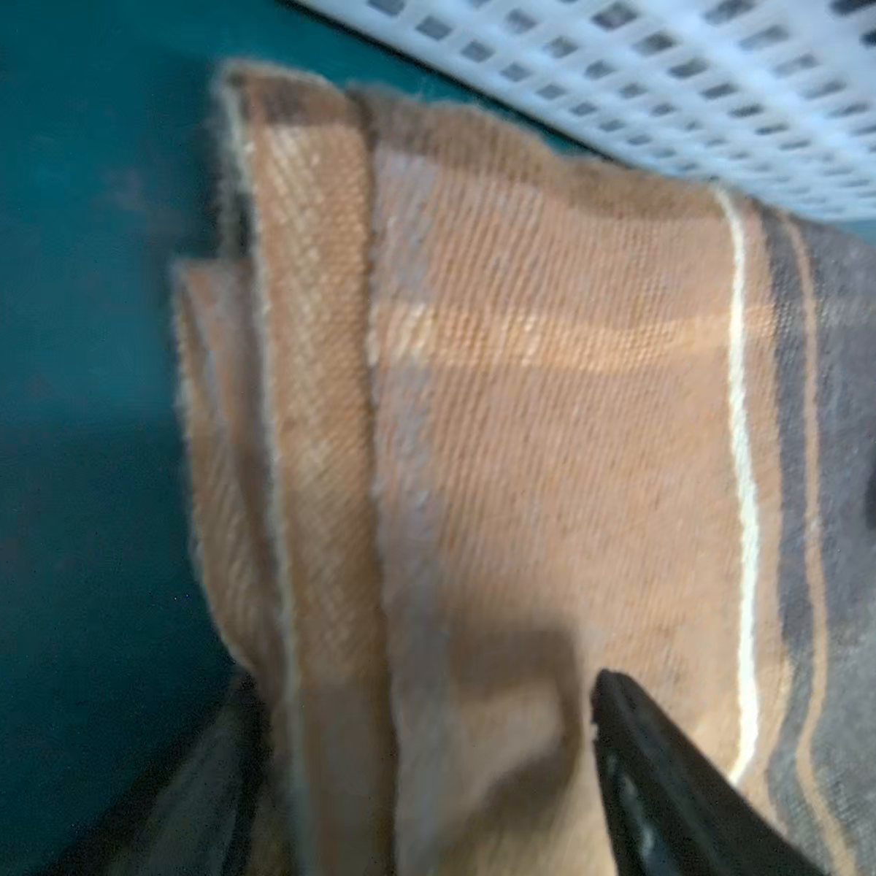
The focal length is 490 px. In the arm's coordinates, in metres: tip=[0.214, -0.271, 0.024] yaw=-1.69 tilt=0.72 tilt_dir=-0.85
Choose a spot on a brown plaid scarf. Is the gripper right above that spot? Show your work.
Brown plaid scarf: pixel (562, 399)
Going straight down, the gripper lands at: (434, 705)
Gap right in the image ≈ 0.021 m
Gap up in the image ≈ 0.056 m
Image right, in the arm's axes = (cos(yaw), sin(yaw)) = (cos(-1.69), sin(-1.69)) = (-0.119, -0.993)
Image up, in the arm's axes = (-sin(yaw), cos(yaw)) = (0.993, -0.119)
Move = gap right · image right + gap up · image up = 0.021 · (-0.119, -0.993) + 0.056 · (0.993, -0.119) = (0.053, -0.028) m
New position = tip + move = (0.214, -0.271) + (0.053, -0.028) = (0.267, -0.299) m
Length of the move = √(0.053² + (-0.028)²) = 0.060 m
Lined up (within 0.02 m)? 0.060 ≥ 0.02, so no
